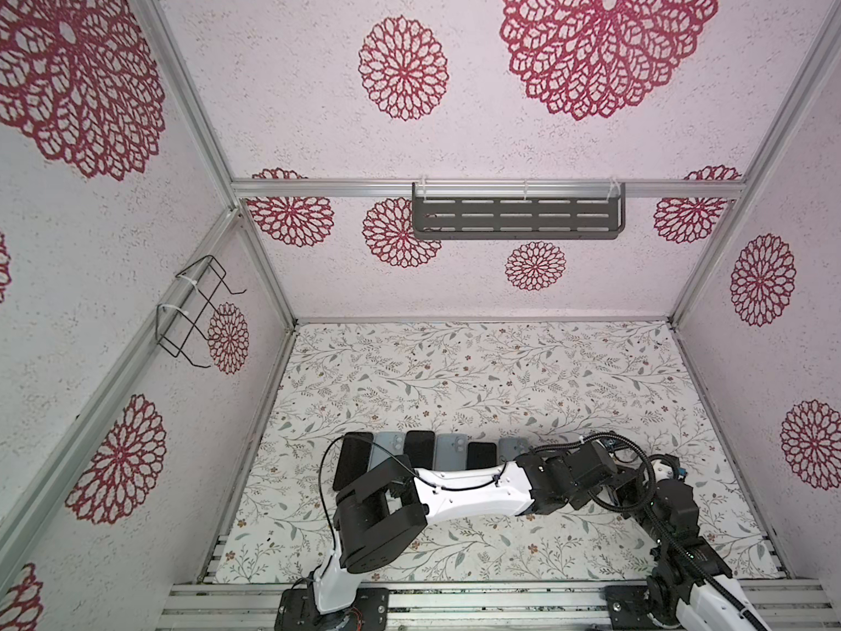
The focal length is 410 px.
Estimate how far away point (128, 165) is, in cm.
67.5
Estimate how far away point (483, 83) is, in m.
0.791
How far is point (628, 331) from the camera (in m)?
1.210
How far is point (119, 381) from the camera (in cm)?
62.9
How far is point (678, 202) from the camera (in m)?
1.000
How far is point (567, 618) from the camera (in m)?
0.755
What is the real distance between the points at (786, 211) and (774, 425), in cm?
46.1
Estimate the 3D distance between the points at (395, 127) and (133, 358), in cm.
65.2
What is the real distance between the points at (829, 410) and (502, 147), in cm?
82.9
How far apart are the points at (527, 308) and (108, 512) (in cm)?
105.4
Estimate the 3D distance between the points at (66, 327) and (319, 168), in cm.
56.7
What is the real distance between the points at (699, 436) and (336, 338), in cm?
100.0
